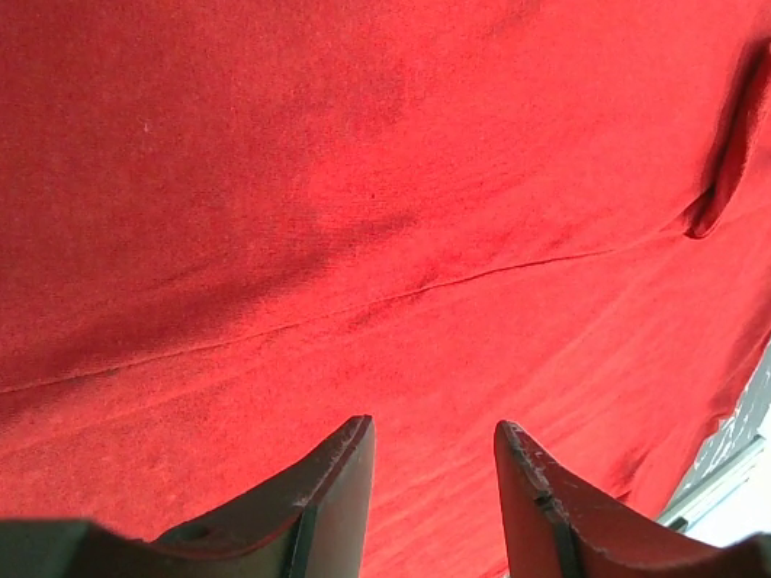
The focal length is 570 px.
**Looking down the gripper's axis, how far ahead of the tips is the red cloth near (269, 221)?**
55 millimeters

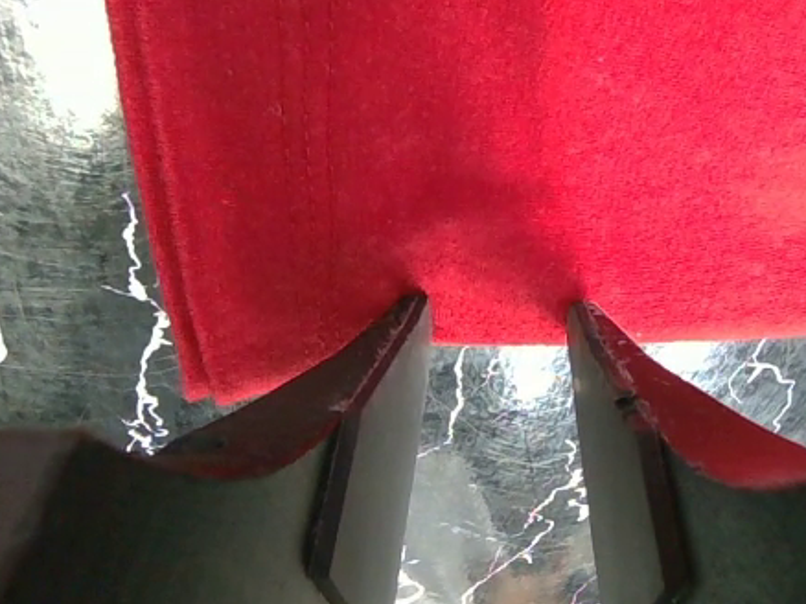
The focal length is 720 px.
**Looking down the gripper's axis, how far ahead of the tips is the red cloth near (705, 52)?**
19 millimeters

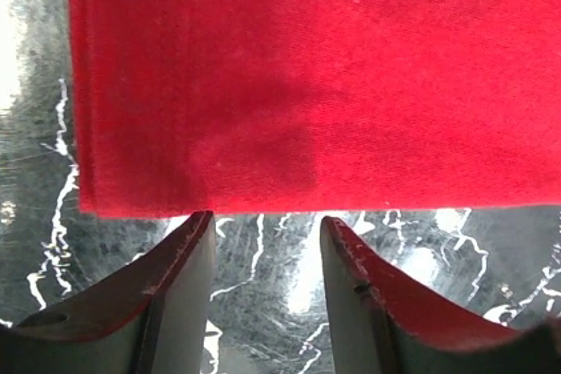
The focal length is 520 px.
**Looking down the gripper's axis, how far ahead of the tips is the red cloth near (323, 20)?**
35 millimeters

